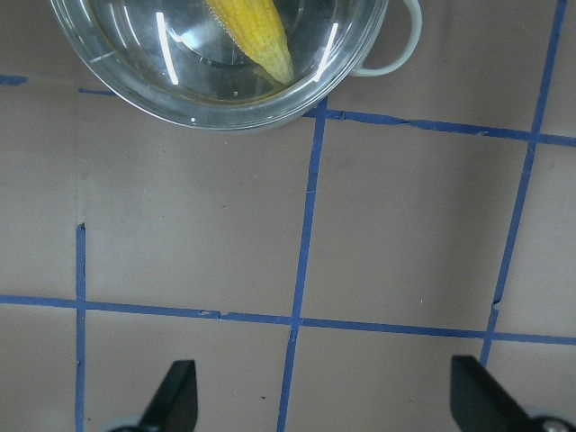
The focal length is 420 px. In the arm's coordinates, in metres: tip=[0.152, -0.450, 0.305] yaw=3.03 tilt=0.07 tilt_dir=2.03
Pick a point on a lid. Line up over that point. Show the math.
Lid: pixel (136, 63)
Going straight down, the gripper lands at: (290, 225)
Offset right in the picture ≈ -0.129 m
Offset up in the picture ≈ 0.157 m
Picture right, in the arm's axes = (cos(yaw), sin(yaw)) = (cos(3.03), sin(3.03)) = (-0.994, 0.111)
Picture up, in the arm's axes = (-sin(yaw), cos(yaw)) = (-0.111, -0.994)
Move = offset right × picture right + offset up × picture up = -0.129 × (-0.994, 0.111) + 0.157 × (-0.111, -0.994) = (0.111, -0.170) m
Goal = tip + move = (0.152, -0.450) + (0.111, -0.170) = (0.263, -0.620) m
Distance to move = √(0.111² + (-0.170)²) = 0.203 m
Lined up already (within 0.02 m)? 0.203 ≥ 0.02, so no
